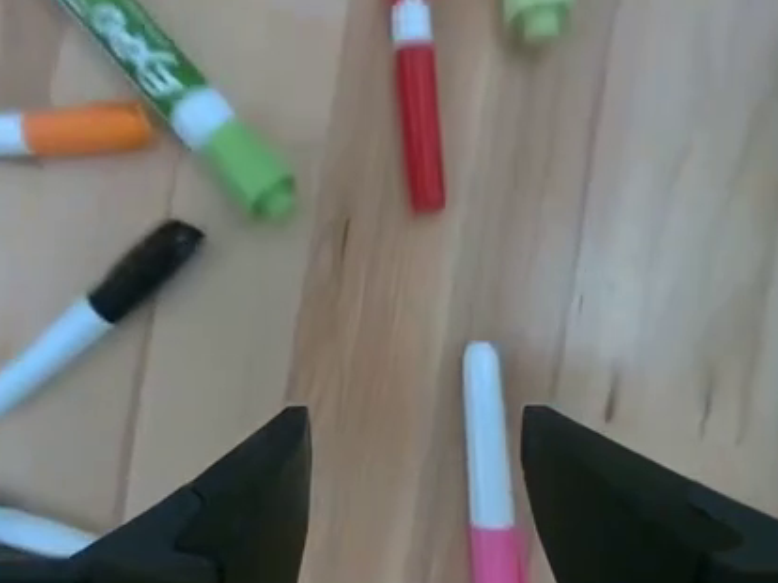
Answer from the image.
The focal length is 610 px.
Which side would I find the orange marker @ (98, 128) on relative to my fingers, left or right?

Left

Is the gripper currently to the right of the pink-capped marker @ (498, 580), so that it must move left? True or false?

False

From the tips of the fingers, how far forward along the approach axis is the pink-capped marker @ (498, 580)?

3.5 cm

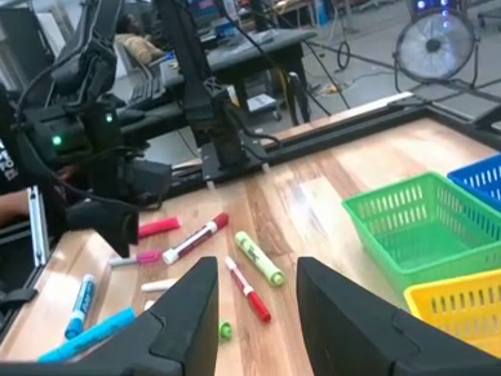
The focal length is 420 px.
Which side would I find the green bin @ (435, 235) on relative to my fingers, left or right?

Right

From the tips of the fingers, how far forward along the approach axis is the green bin @ (435, 235)?

32.4 cm

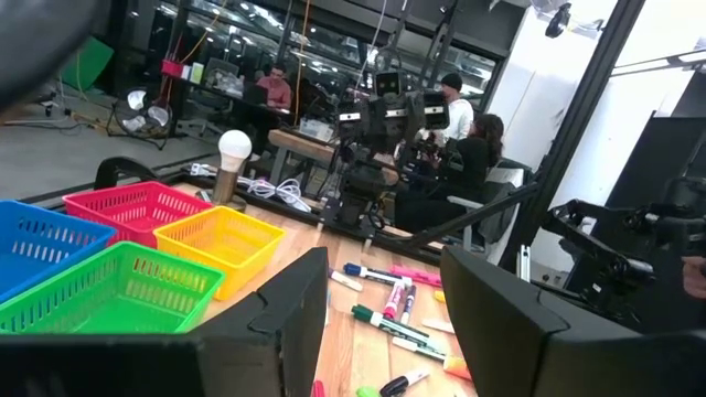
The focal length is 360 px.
From the tips of the fingers, how far forward along the approach axis is the teal cap @ (361, 312)?

30.0 cm

